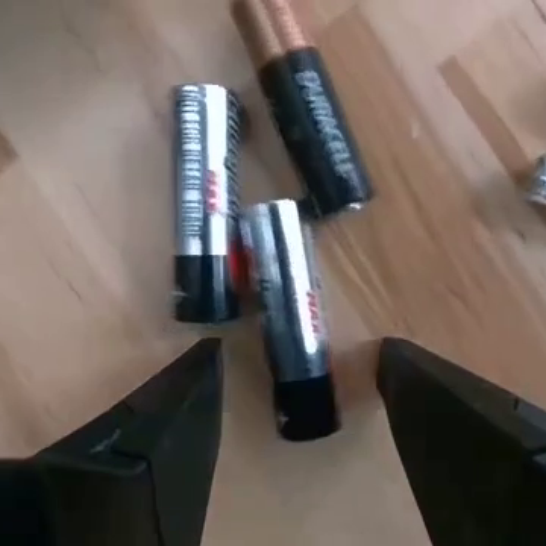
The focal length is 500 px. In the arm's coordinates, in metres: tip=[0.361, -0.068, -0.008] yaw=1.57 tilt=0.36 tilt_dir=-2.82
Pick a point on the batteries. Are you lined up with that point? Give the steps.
Batteries: at (285, 310)
Where the gripper would land: (311, 358)
Error right in the image ≈ -0.005 m
Error up in the image ≈ 0.011 m
Image right, in the arm's axes = (cos(yaw), sin(yaw)) = (cos(1.57), sin(1.57)) = (0.001, 1.000)
Image up, in the arm's axes = (-sin(yaw), cos(yaw)) = (-1.000, 0.001)
Move = error right × image right + error up × image up = -0.005 × (0.001, 1.000) + 0.011 × (-1.000, 0.001) = (-0.011, -0.005) m
New position = tip + move = (0.361, -0.068) + (-0.011, -0.005) = (0.350, -0.073) m
Distance to move = √((-0.011)² + (-0.005)²) = 0.012 m
Lined up (within 0.02 m)? 0.012 < 0.02, so yes
